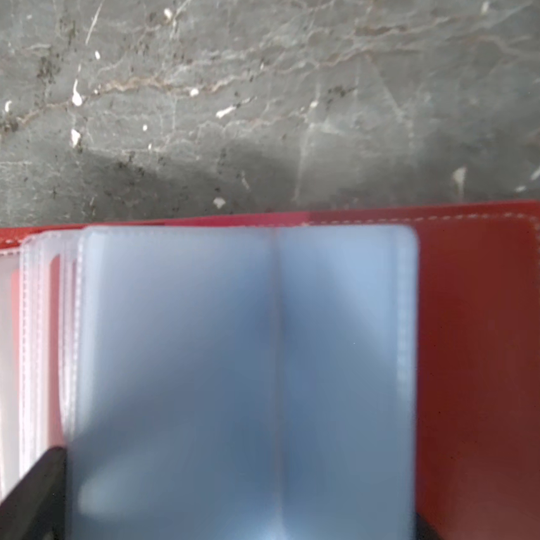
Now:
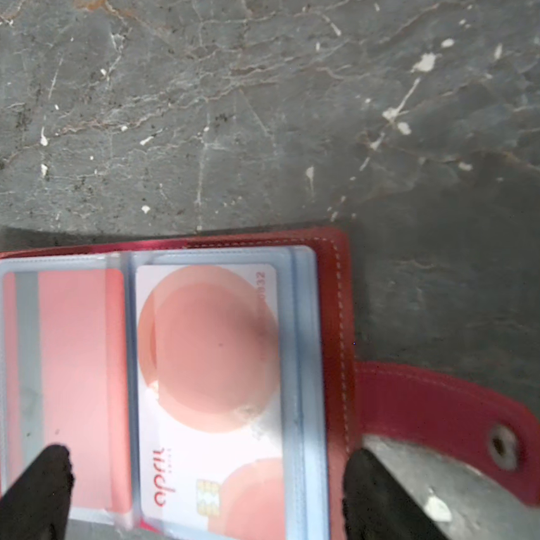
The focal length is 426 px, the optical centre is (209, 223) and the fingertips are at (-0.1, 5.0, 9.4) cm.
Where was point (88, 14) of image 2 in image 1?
out of view
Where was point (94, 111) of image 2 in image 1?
[152, 65]
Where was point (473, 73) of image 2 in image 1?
out of view
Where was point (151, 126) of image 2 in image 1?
[234, 94]
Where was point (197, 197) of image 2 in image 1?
[294, 194]
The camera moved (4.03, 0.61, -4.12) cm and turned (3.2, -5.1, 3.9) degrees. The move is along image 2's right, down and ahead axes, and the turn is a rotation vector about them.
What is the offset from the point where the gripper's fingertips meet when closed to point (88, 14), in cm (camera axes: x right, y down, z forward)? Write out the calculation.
In image 1: out of view, so can't triangulate
Estimated depth ≈ 18.4 cm
Right of the camera ≈ -5.2 cm
Down from the camera ≈ -8.5 cm
From the fingertips = (right, down, depth) - fingertips = (-5.2, -8.5, 18.4) - (-0.1, 5.0, 9.4) = (-5.1, -13.5, 9.0) cm
Would the fingertips close on that exact spot? no
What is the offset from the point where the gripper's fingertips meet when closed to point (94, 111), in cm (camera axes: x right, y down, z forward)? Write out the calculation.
In image 1: (152, 65)
Lens distortion: small
Corrected for the turn = (152, 65) rotated by (-3.2, 5.1, -3.9) degrees = (181, 96)
Disparity in x = 181 - 94 = 87 px
Pixels from centre = 181 - 209 = -28 px
Depth = (focal length * move right - pixels from centre * move ahead) / disparity = (426 * 4.03 - (-28) * (-4.12)) / 87 = (1716.78 - 115.36) / 87 = 1601.42 / 87 = 18.4 cm
Right of the camera ≈ -5.0 cm
Down from the camera ≈ -4.6 cm
From the fingertips = (right, down, depth) - fingertips = (-5.0, -4.6, 18.4) - (-0.1, 5.0, 9.4) = (-4.9, -9.6, 9.0) cm
Would the fingertips close on that exact spot? no
